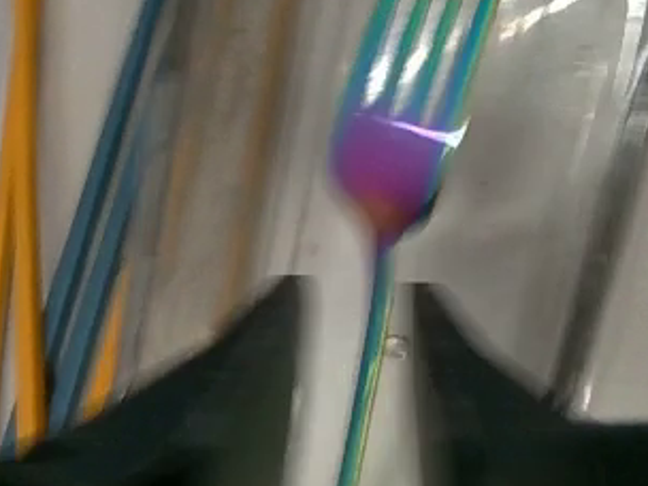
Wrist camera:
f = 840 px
Measured from the camera, the spot at column 222, row 220 is 212 millimetres away.
The camera is separated from the spot at column 506, row 86 by 184 millimetres.
The photo places the spot at column 346, row 280 at a depth of 205 millimetres.
The straight-line distance between the spot at column 361, row 344 and the spot at column 506, row 86 is 71 millimetres.
As the crow flies, the spot at column 346, row 280 to the spot at column 222, row 220 is 35 millimetres.
